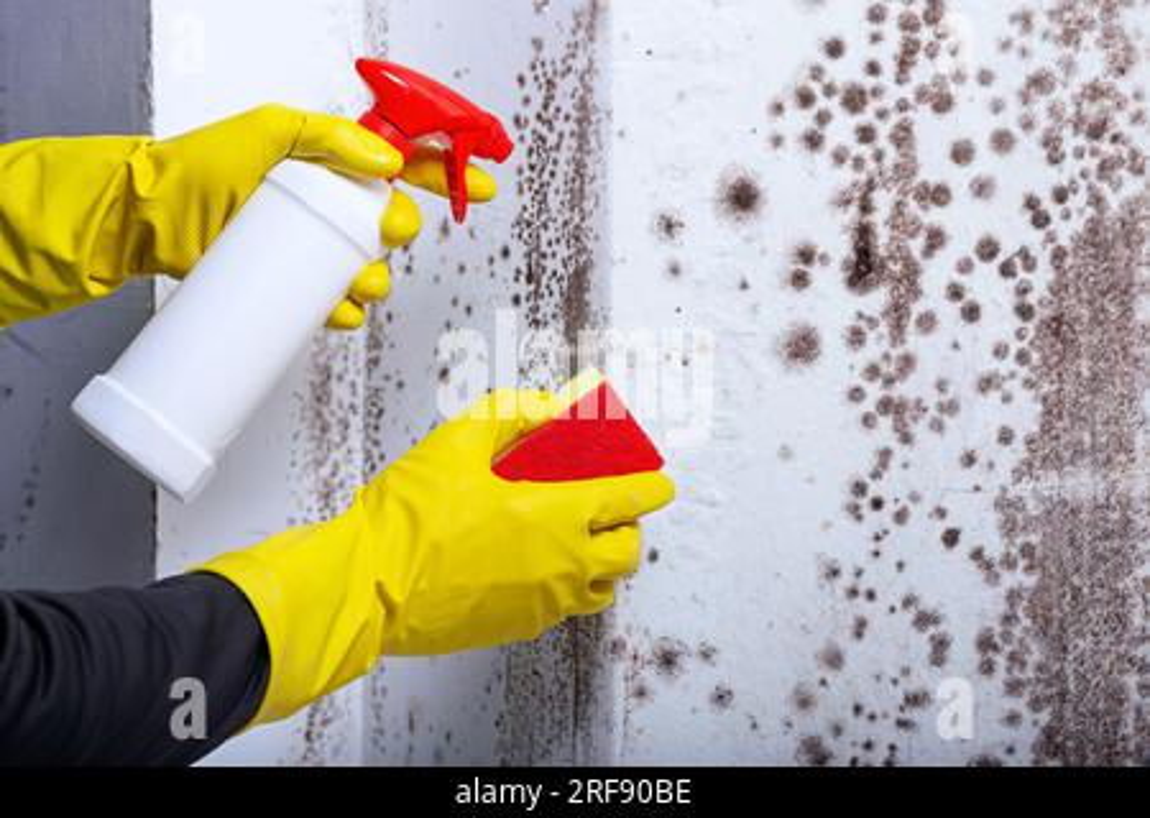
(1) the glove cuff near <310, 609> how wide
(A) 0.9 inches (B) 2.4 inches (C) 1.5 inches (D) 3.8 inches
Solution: D
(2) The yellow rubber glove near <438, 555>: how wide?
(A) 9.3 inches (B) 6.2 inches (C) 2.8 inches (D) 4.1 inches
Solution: D
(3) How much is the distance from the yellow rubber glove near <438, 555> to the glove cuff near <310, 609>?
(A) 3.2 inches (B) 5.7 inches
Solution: A
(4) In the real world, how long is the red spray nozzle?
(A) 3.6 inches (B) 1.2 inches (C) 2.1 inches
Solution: A
